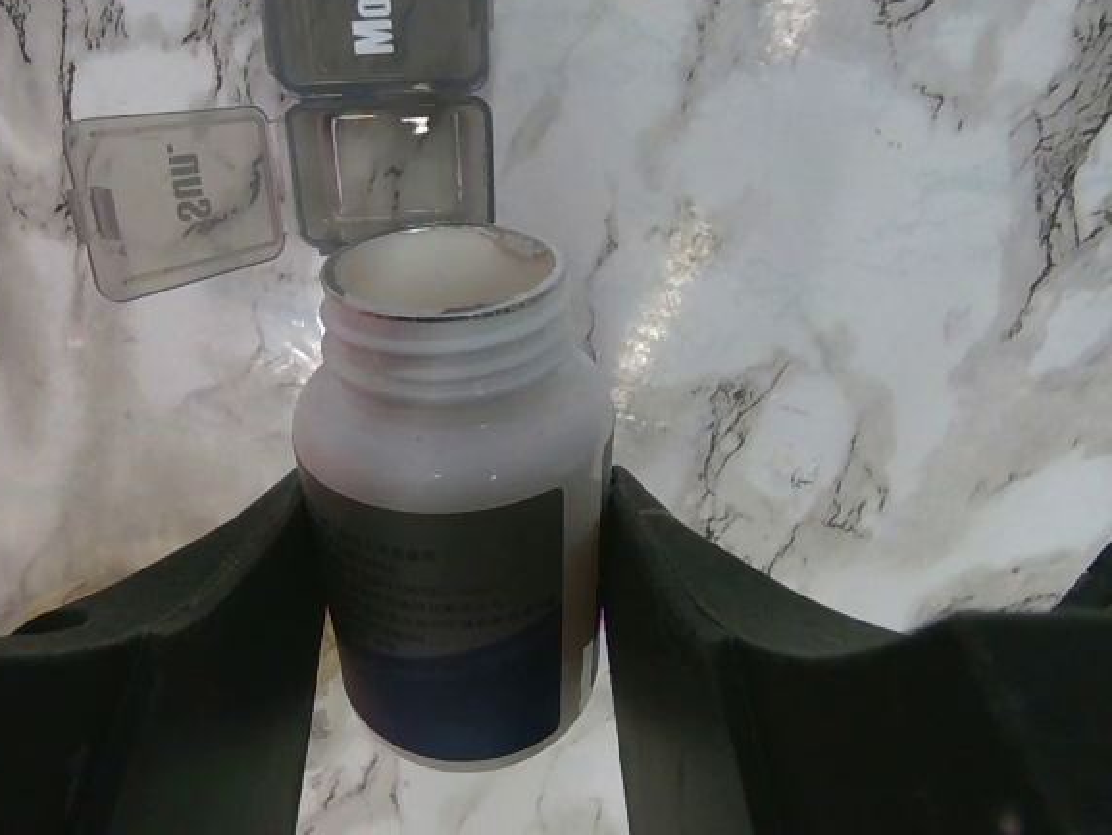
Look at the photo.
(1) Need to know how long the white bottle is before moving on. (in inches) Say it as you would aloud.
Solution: three inches
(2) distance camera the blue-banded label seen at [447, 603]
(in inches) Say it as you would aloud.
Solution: four inches
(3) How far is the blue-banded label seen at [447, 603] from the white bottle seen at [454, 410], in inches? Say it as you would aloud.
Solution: one inch
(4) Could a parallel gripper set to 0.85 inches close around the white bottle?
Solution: no
